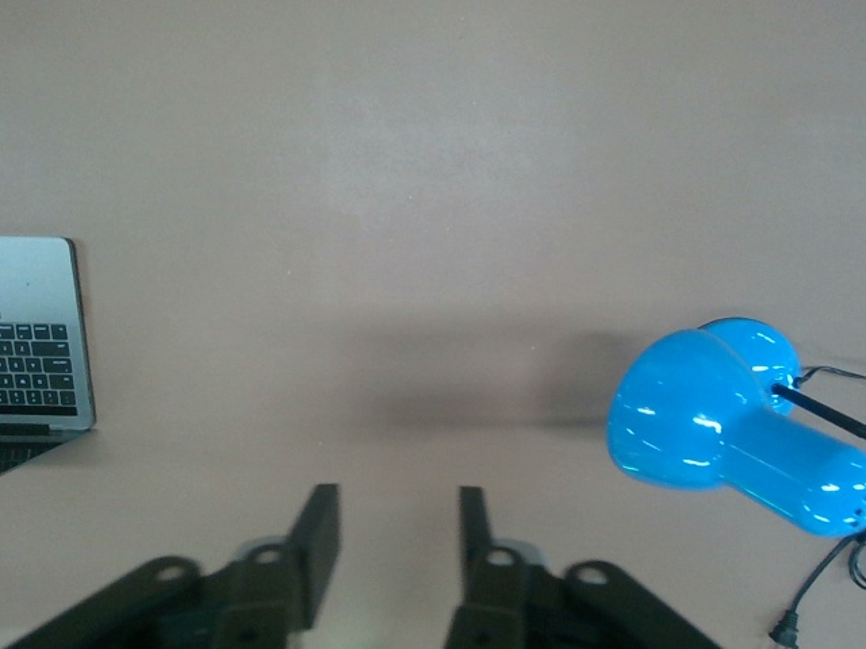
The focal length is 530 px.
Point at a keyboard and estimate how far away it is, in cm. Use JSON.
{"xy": [37, 384], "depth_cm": 57.0}
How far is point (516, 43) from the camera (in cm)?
50.2
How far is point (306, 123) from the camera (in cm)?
52.0
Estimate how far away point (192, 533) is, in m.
0.607
